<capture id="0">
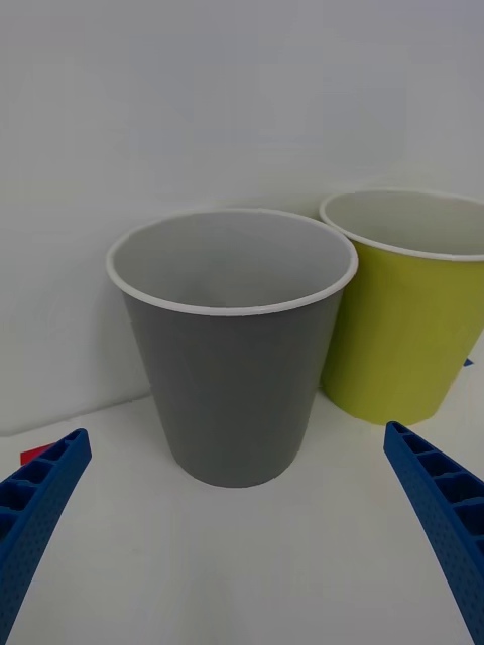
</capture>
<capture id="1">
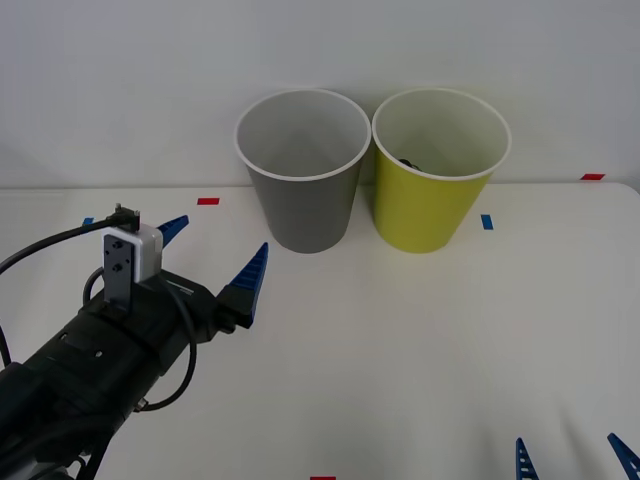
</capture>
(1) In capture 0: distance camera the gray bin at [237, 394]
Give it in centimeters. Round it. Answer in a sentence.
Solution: The camera sees the gray bin at [237, 394] at a depth of 31 cm.
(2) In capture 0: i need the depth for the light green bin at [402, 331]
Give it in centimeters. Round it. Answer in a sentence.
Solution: The depth of the light green bin at [402, 331] is 38 cm.
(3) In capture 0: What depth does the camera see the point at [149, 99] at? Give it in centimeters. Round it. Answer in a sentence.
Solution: Measured from the camera, the point at [149, 99] is 34 cm away.
